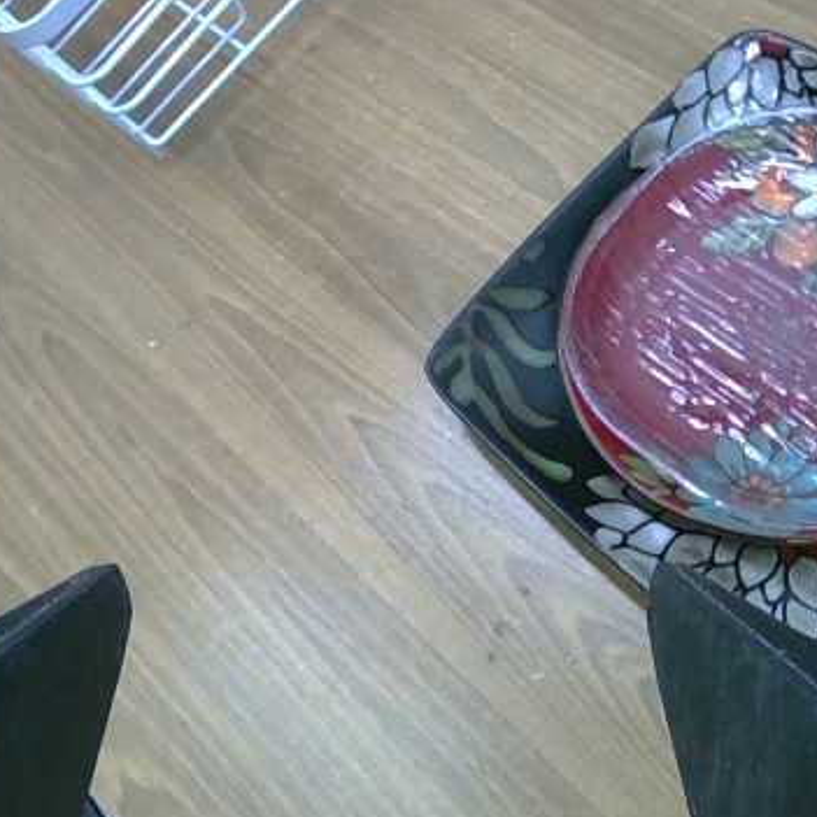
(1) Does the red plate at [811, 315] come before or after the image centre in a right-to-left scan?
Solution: before
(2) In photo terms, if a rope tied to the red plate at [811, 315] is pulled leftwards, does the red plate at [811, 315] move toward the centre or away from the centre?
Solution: toward the centre
